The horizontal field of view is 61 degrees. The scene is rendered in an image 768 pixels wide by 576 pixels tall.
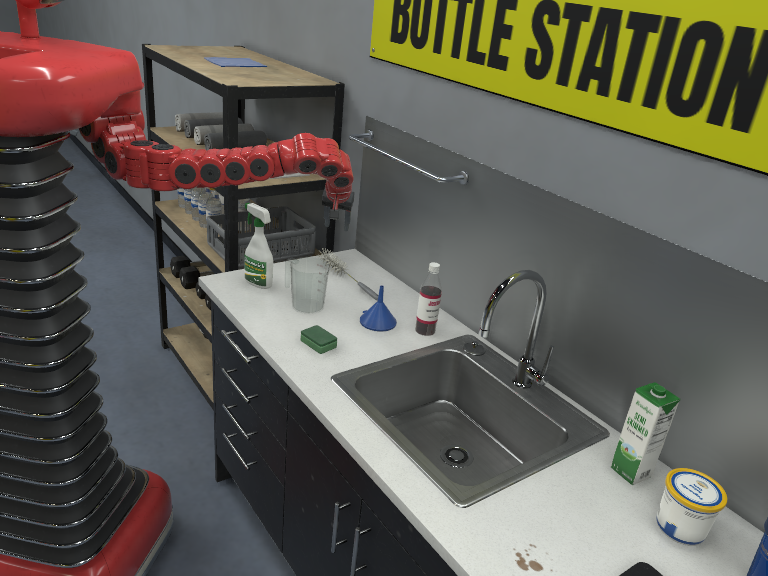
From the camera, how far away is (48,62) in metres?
1.302

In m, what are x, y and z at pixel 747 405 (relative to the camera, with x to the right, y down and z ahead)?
(0.755, 0.244, 1.347)

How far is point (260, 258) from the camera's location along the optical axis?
2.083m

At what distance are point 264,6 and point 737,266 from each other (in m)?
2.197

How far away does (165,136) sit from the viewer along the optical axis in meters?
2.789

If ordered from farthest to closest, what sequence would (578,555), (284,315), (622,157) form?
(284,315), (622,157), (578,555)

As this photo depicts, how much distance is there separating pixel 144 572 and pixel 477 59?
1906 millimetres

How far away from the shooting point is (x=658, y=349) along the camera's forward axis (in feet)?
4.904

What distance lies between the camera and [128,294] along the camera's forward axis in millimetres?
3859

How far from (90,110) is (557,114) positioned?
1.077m

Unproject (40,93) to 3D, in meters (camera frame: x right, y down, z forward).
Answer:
(-0.675, -0.382, 1.276)

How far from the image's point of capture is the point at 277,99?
110.16 inches

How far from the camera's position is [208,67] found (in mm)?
2394

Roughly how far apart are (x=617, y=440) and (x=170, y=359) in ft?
7.809

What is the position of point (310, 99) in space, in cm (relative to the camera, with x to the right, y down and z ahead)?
(-29.1, -74.7, 257.0)

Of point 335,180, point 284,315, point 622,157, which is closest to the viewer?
point 622,157

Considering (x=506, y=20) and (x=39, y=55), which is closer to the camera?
(x=39, y=55)

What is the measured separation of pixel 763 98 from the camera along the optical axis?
3.963 feet

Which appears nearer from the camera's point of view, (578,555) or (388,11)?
(578,555)

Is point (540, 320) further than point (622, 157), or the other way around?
point (540, 320)

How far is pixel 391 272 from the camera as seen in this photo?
2.328 metres

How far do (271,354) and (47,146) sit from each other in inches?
29.59

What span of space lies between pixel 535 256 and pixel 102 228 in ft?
12.557
